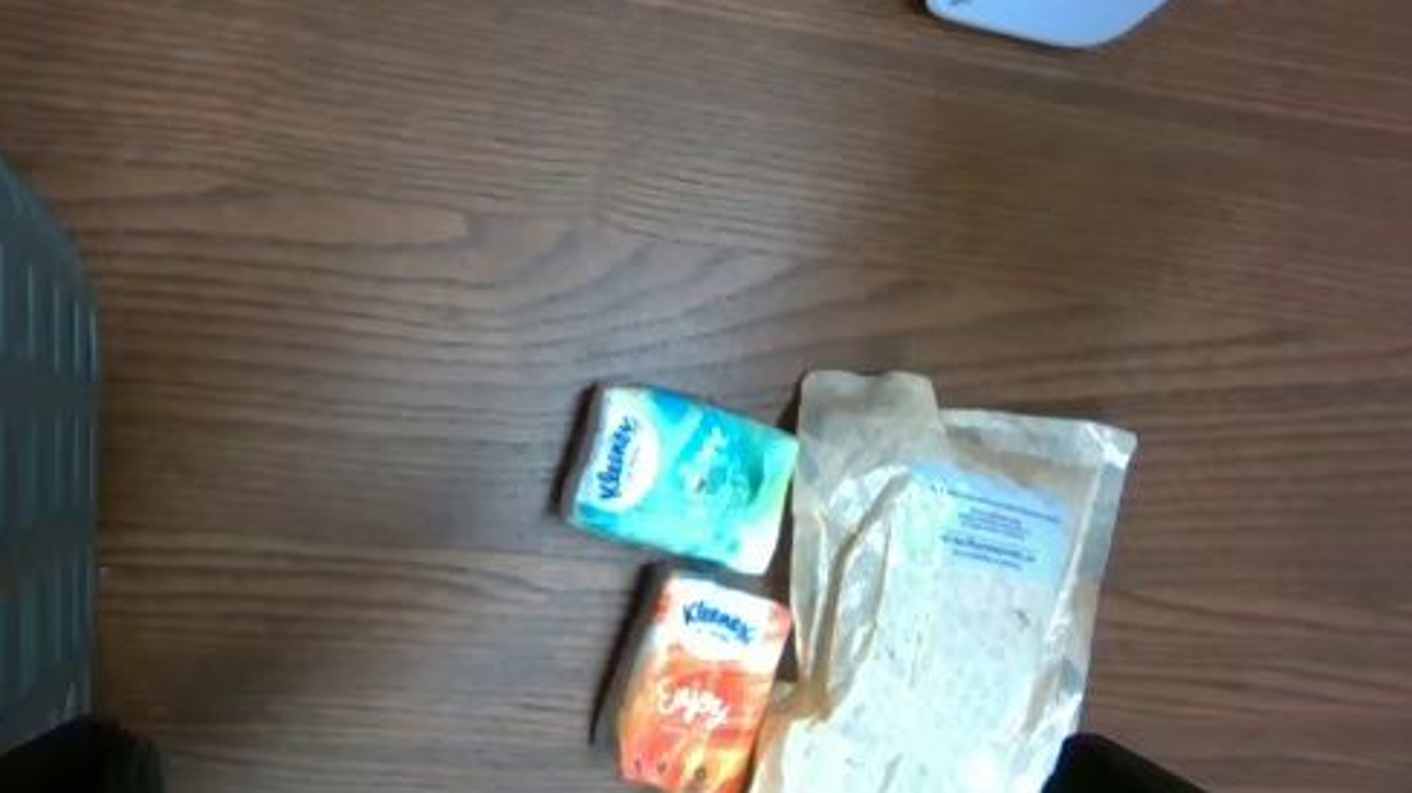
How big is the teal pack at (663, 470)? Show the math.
Real span ≈ 7.4 cm
Edges: (584, 450), (782, 502)
Span in the image = √((782 − 584)² + (502 − 450)²) = 205 px
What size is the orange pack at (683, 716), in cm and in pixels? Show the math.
Real span ≈ 7.5 cm
Edges: (662, 787), (722, 585)
Span in the image = √((722 − 662)² + (787 − 585)²) = 211 px
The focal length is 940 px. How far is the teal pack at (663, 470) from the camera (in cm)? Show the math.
Depth = focal length × real span ÷ span in the image = 940 × 7.4 ÷ 205 = 33.9 cm
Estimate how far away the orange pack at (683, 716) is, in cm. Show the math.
Depth = focal length × real span ÷ span in the image = 940 × 7.5 ÷ 211 = 33.4 cm
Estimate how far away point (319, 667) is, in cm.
33.2
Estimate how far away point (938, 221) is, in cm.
38.0
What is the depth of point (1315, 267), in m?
0.42
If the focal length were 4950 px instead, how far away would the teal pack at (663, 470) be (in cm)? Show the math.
Depth = focal length × real span ÷ span in the image = 4950 × 7.4 ÷ 205 = 178.7 cm
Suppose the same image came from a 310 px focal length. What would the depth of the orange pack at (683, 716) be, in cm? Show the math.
Depth = focal length × real span ÷ span in the image = 310 × 7.5 ÷ 211 = 11.0 cm
